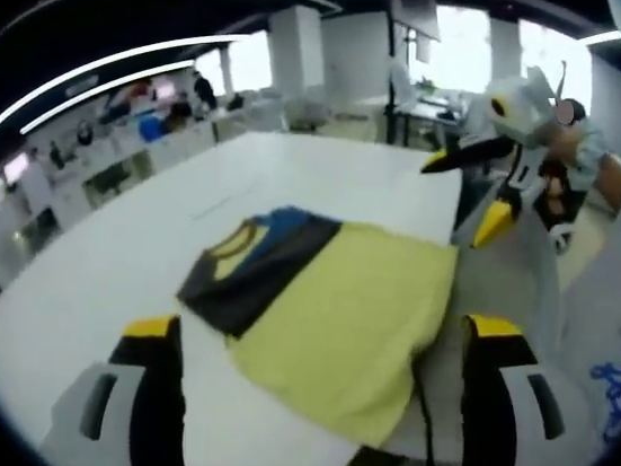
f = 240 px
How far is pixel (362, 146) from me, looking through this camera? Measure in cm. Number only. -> 94.1
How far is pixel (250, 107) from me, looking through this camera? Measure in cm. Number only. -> 249.3
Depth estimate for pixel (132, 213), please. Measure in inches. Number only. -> 25.9
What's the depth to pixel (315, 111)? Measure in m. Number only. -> 3.291
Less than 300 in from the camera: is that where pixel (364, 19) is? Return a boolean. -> true
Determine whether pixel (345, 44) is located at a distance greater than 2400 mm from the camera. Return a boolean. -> true
